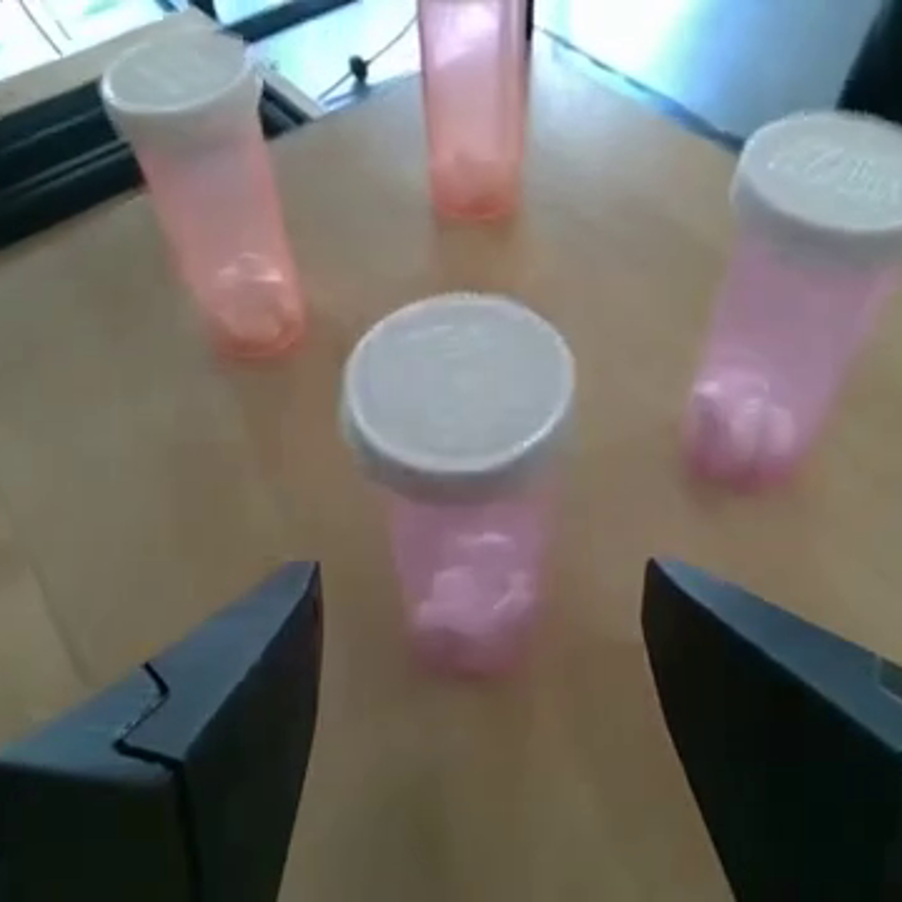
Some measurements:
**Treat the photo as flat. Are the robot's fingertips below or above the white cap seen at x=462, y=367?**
Below

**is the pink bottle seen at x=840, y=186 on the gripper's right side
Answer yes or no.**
Yes

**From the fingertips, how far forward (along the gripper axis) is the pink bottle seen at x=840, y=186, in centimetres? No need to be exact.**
2 cm

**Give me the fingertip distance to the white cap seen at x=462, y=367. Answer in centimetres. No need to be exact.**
3 cm

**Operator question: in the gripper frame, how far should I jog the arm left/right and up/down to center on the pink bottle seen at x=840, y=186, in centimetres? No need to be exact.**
5 cm right / 5 cm up

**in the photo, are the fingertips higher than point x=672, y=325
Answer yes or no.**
No

